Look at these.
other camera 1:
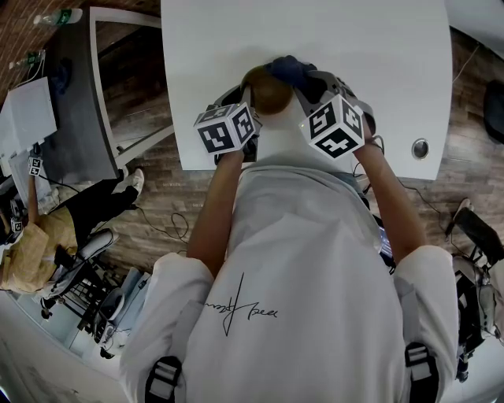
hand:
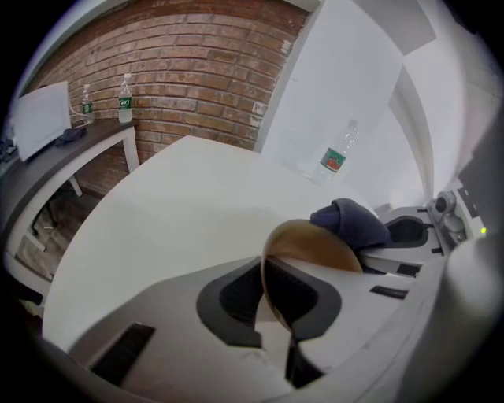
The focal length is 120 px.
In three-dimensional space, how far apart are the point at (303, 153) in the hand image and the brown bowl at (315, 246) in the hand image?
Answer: Approximately 36.0 centimeters
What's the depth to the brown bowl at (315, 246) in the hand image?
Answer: Approximately 13.1 centimeters
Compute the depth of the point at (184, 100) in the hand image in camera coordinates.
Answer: Approximately 36.9 centimeters
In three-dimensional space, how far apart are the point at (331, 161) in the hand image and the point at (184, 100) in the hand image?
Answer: Approximately 61.7 centimeters
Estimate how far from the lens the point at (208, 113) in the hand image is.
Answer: Approximately 42.8 centimeters
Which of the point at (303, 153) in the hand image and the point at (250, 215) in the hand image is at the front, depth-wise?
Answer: The point at (250, 215) in the hand image
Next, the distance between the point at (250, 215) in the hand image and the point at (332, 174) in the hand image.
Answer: Approximately 30.0 centimeters
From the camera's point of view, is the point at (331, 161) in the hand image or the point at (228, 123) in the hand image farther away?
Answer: The point at (228, 123) in the hand image
